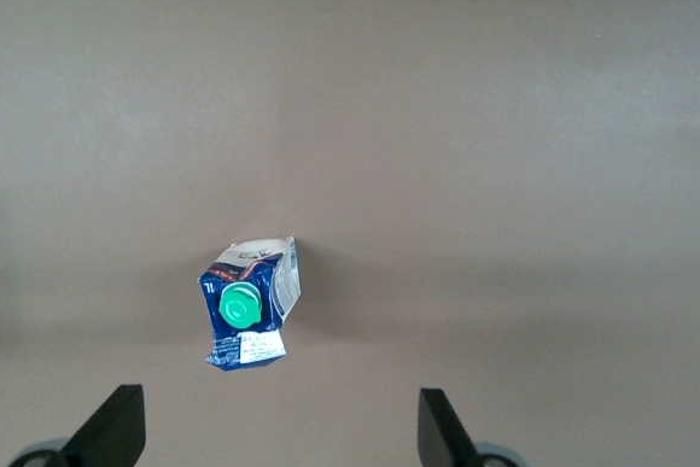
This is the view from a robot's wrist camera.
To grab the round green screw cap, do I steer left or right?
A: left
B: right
A
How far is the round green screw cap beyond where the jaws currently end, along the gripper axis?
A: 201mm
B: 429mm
A
